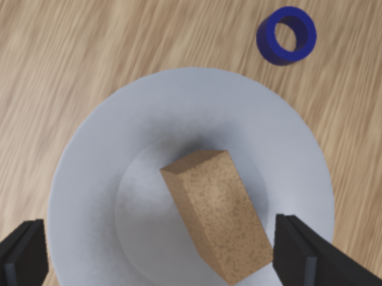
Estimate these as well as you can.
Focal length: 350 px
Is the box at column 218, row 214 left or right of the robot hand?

Right!

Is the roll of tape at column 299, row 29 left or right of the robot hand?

Right!

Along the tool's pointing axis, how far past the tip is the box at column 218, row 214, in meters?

Estimated 0.118 meters.

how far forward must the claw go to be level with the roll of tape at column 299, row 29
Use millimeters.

The roll of tape at column 299, row 29 is 241 millimeters ahead.

